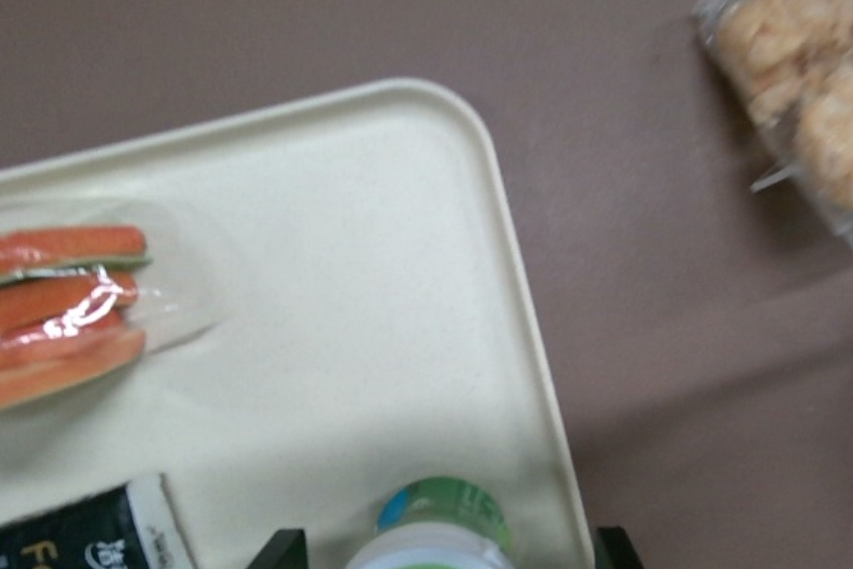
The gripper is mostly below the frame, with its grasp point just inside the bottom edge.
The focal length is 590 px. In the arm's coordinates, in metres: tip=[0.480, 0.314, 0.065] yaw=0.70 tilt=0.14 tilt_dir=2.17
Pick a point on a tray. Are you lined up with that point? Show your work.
Tray: pixel (372, 361)
Spot straight below the gripper: (455, 541)
Error right in the image ~ -0.035 m
Error up in the image ~ 0.047 m
Image right, in the arm's axes = (cos(yaw), sin(yaw)) = (cos(0.70), sin(0.70)) = (0.765, 0.644)
Image up, in the arm's axes = (-sin(yaw), cos(yaw)) = (-0.644, 0.765)
Move = error right * image right + error up * image up = -0.035 * (0.765, 0.644) + 0.047 * (-0.644, 0.765) = (-0.057, 0.013) m
Target = tip + move = (0.480, 0.314) + (-0.057, 0.013) = (0.423, 0.327) m
Length of the move = sqrt((-0.057)**2 + 0.013**2) = 0.058 m
Lined up (within 0.02 m)? 0.058 >= 0.02, so no
